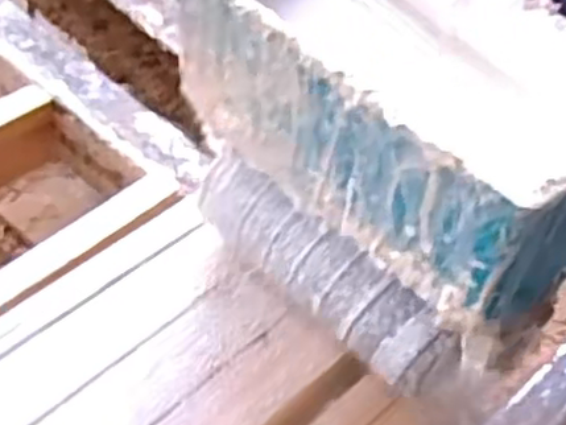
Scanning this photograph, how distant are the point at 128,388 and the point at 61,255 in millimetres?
90

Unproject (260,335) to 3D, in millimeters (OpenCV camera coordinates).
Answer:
(-12, 63, 449)

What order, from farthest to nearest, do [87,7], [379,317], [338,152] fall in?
[87,7], [379,317], [338,152]

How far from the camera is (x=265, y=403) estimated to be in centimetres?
42.1

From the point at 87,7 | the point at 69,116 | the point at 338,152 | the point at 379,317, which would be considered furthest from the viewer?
the point at 87,7

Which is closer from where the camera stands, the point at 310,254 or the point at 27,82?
the point at 310,254

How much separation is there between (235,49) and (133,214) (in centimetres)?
15.7

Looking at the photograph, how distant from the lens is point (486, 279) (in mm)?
318

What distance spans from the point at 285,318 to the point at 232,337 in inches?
1.17

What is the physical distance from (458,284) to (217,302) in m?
0.165

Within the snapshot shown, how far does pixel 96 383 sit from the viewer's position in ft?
1.371

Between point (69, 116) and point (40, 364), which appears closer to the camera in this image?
point (40, 364)

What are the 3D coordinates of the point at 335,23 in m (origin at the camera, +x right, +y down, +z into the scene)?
(0.023, -0.084, 0.413)

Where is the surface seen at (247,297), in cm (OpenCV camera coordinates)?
(-1.9, 4.5, 46.4)

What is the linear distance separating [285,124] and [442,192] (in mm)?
82

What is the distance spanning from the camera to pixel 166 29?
1.978 feet

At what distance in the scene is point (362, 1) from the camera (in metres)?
0.415

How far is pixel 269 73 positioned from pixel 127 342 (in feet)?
0.523

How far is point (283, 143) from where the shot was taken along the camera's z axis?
0.376 meters

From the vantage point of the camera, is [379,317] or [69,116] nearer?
[379,317]

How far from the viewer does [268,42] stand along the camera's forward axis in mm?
347

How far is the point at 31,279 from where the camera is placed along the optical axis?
1.495ft

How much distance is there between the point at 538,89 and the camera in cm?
37.9
